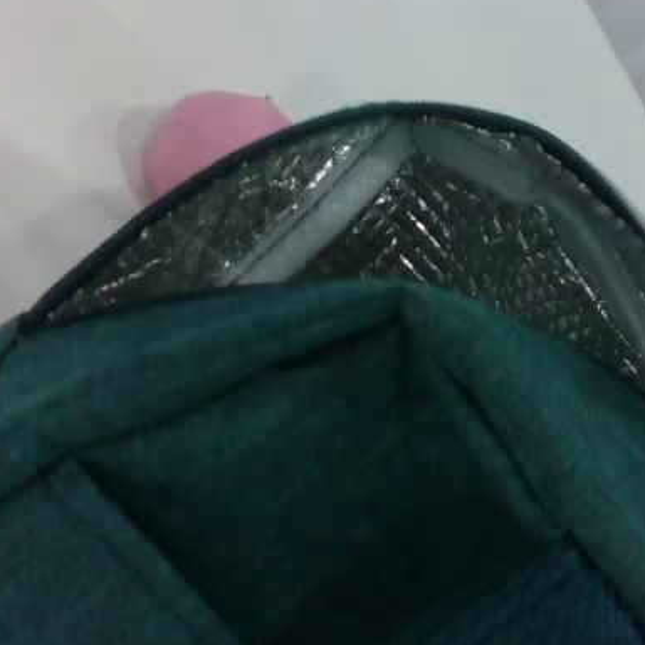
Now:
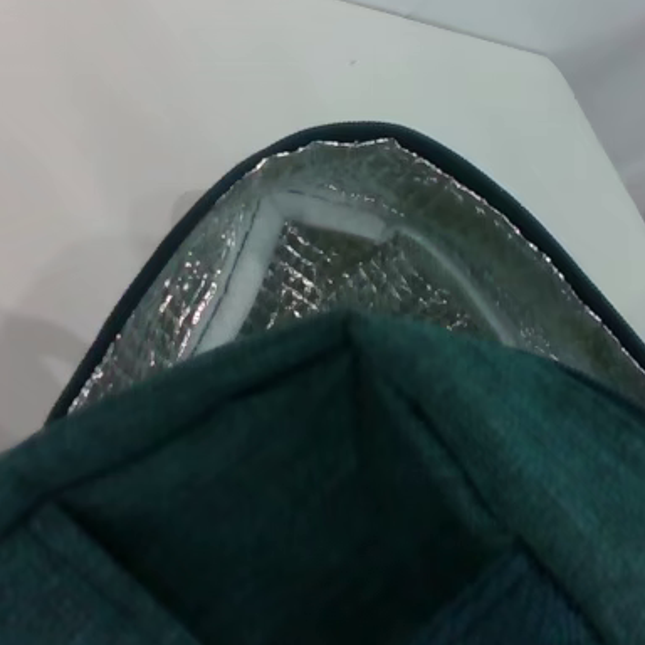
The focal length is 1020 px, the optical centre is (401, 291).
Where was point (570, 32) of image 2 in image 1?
out of view
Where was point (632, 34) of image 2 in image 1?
out of view
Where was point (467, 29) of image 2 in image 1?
out of view
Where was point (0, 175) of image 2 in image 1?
out of view
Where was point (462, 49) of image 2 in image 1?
out of view
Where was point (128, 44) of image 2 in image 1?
out of view
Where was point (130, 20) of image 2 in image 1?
out of view
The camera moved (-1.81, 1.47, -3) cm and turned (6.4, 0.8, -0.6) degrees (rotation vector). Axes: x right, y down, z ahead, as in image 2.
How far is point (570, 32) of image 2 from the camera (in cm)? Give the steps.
In image 1: out of view, so can't triangulate
Depth by eye ≈ 81.4 cm
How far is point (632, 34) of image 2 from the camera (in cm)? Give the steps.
In image 1: out of view, so can't triangulate
Depth by eye ≈ 87.7 cm
